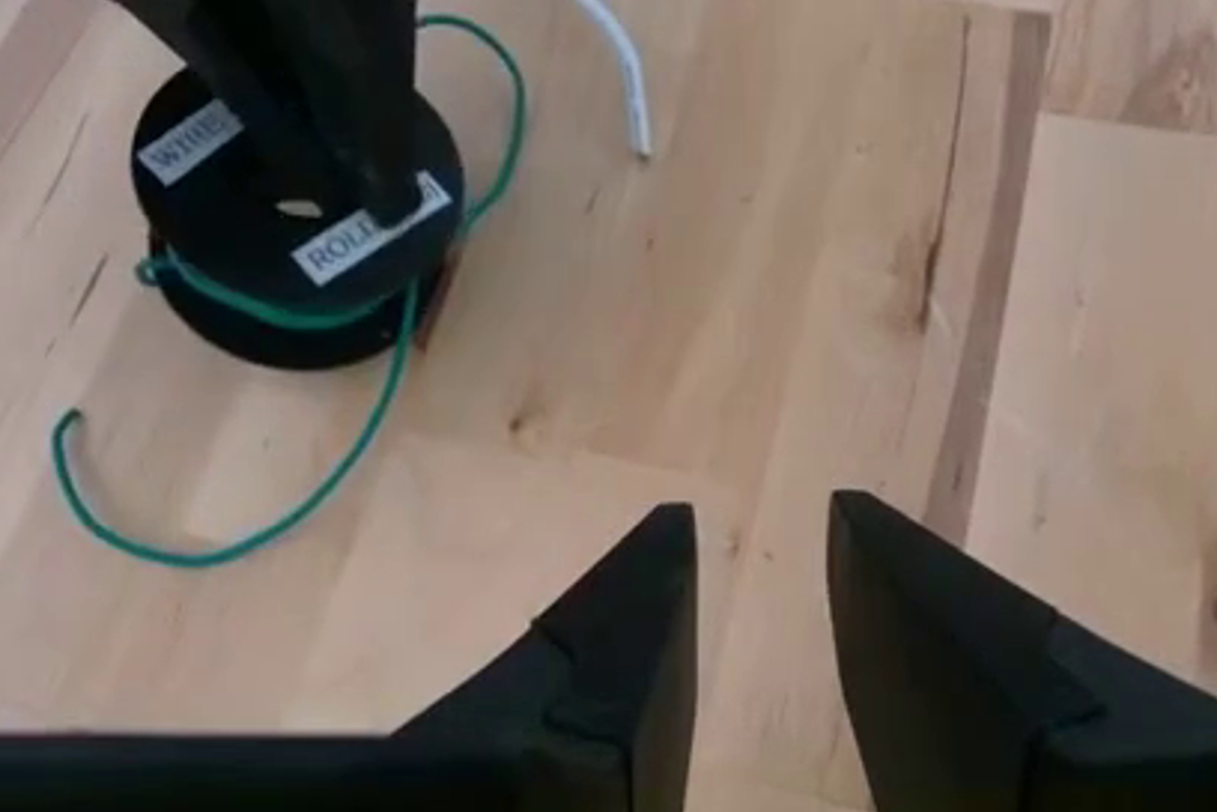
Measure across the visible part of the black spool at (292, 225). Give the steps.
Real size ≈ 6.2 cm
Edges: (145, 210), (451, 242)
Apparent size = √((451 − 145)² + (242 − 210)²) = 308 px
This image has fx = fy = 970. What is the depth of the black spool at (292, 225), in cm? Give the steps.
Depth = focal length × real size ÷ apparent size = 970 × 6.2 ÷ 308 = 19.5 cm
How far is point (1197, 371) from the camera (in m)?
0.21
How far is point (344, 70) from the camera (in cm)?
18.2
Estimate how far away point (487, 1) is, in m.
0.27
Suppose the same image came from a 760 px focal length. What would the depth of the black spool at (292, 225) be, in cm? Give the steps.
Depth = focal length × real size ÷ apparent size = 760 × 6.2 ÷ 308 = 15.3 cm
